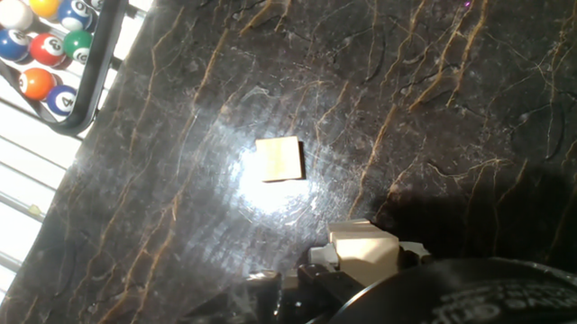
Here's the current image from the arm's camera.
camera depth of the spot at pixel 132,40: 33.7 cm
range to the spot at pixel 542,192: 30.7 cm
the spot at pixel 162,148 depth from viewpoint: 32.6 cm
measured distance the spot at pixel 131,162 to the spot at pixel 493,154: 28.2 cm
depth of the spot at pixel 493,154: 31.1 cm
